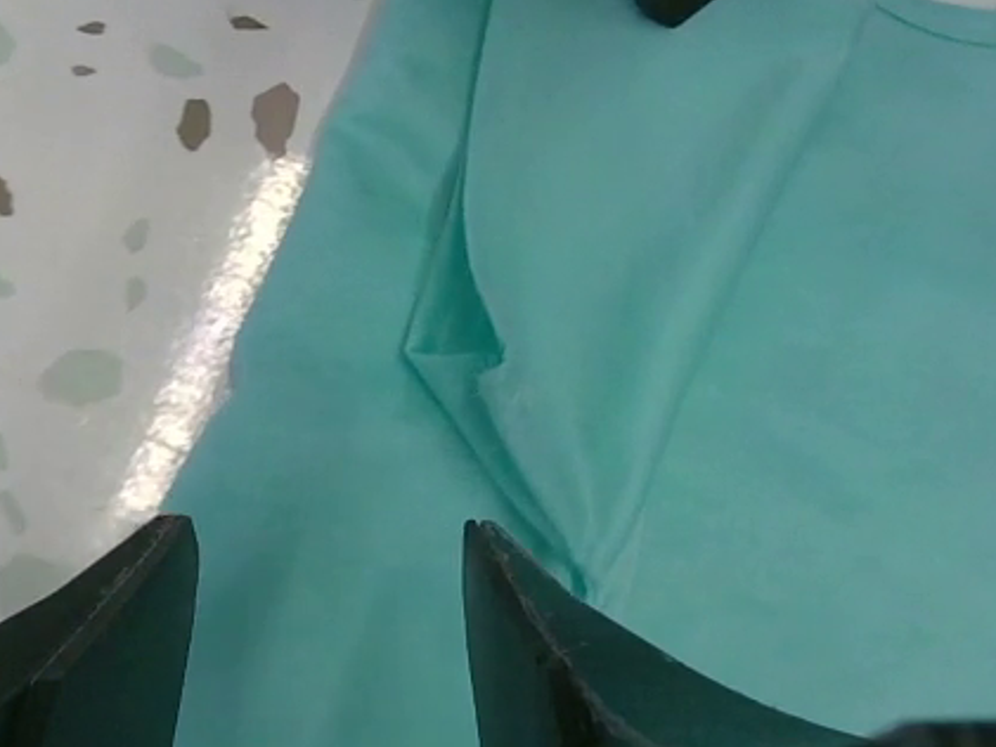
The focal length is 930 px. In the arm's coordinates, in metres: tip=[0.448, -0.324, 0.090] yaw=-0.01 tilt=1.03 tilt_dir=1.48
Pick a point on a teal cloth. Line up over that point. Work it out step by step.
Teal cloth: pixel (696, 258)
Spot straight below the gripper: (292, 544)
Offset right in the picture ≈ 0.107 m
Offset up in the picture ≈ 0.076 m
Picture right, in the arm's axes = (cos(yaw), sin(yaw)) = (cos(-0.01), sin(-0.01)) = (1.000, -0.010)
Picture up, in the arm's axes = (-sin(yaw), cos(yaw)) = (0.010, 1.000)
Move = offset right × picture right + offset up × picture up = 0.107 × (1.000, -0.010) + 0.076 × (0.010, 1.000) = (0.108, 0.075) m
Goal = tip + move = (0.448, -0.324) + (0.108, 0.075) = (0.556, -0.249) m
Length of the move = √(0.108² + 0.075²) = 0.131 m
Lined up to begin with (within 0.02 m)? 0.131 ≥ 0.02, so no
